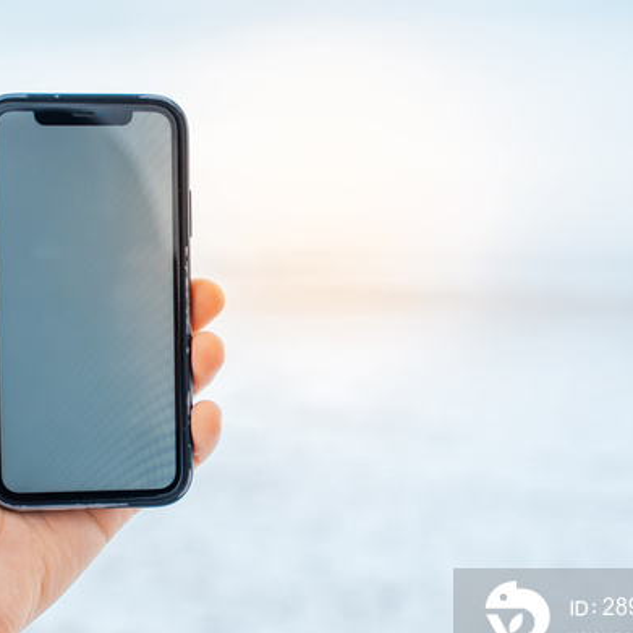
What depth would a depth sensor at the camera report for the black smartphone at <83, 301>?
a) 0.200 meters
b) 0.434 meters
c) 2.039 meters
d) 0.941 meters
b) 0.434 meters
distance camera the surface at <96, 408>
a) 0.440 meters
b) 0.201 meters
a) 0.440 meters
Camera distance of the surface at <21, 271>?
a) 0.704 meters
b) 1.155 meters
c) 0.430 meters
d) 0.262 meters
c) 0.430 meters
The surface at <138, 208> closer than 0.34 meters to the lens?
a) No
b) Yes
a) No
